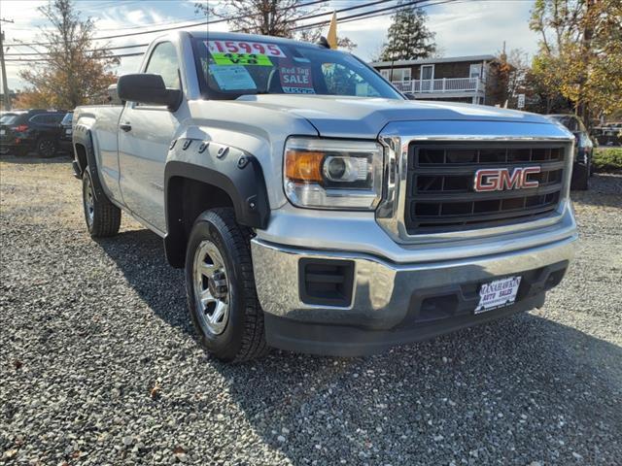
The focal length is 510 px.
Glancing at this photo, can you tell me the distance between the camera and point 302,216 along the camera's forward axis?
215 cm

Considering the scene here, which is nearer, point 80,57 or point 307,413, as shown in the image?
point 307,413

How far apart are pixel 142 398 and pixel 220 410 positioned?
0.41 metres

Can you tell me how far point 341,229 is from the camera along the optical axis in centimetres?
211

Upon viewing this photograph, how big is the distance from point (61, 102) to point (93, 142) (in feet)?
94.7

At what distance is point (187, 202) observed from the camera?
3299mm

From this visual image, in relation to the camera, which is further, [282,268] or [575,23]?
[575,23]

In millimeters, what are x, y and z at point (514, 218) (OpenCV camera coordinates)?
(1038, -72, 2582)

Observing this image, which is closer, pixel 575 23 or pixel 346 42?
pixel 575 23

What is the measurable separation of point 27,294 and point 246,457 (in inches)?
105

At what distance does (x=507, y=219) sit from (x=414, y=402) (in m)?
1.03

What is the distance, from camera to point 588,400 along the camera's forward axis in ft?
8.57

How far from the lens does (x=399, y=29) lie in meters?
55.4

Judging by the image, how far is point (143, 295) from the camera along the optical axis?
3.94 metres

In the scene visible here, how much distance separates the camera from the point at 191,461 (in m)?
2.09

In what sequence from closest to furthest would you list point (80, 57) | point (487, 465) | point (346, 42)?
point (487, 465)
point (346, 42)
point (80, 57)

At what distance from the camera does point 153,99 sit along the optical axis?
10.4 feet

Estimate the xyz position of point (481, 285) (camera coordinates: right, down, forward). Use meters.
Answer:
(0.79, 0.24, 2.34)

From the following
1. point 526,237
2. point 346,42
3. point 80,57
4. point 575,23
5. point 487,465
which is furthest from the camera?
point 80,57

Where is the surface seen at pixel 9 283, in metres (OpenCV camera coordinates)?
(-2.49, 0.42, 4.18)

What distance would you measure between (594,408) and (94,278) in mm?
3775

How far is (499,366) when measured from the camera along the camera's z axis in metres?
2.93

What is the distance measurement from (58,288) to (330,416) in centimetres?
271
